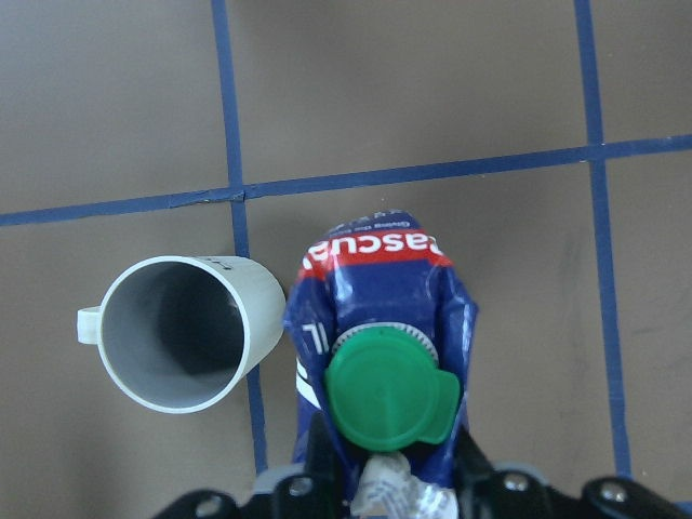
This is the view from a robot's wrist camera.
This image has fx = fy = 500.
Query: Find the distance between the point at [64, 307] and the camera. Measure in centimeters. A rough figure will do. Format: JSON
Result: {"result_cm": 37}
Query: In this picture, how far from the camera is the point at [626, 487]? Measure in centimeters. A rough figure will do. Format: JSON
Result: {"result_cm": 11}
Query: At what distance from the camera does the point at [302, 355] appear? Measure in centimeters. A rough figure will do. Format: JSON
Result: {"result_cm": 13}
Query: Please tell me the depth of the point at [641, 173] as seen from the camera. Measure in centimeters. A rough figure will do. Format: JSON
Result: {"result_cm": 32}
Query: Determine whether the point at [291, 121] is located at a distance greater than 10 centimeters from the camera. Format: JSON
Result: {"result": true}
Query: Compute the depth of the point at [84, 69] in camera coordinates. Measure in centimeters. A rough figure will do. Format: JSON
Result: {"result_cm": 36}
